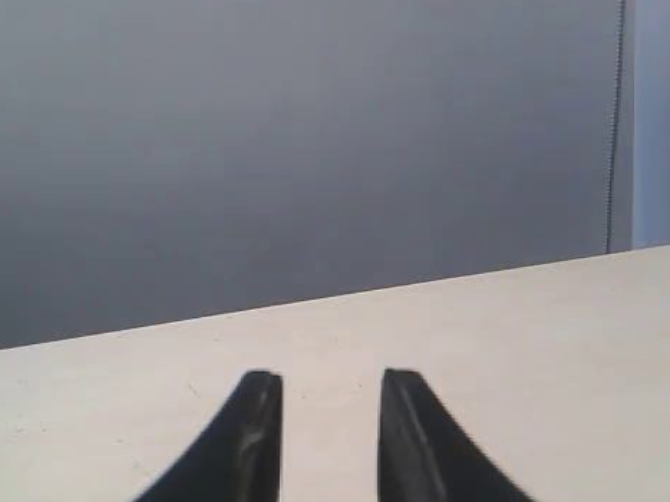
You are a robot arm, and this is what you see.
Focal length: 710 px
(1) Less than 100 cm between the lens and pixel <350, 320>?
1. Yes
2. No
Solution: 1
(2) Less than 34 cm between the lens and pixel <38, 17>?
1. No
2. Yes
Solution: 1
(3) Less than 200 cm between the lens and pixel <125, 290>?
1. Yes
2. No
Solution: 1
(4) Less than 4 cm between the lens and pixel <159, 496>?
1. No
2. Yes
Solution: 1
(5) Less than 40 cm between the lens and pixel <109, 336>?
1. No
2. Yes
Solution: 1
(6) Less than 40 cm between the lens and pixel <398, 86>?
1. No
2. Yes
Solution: 1
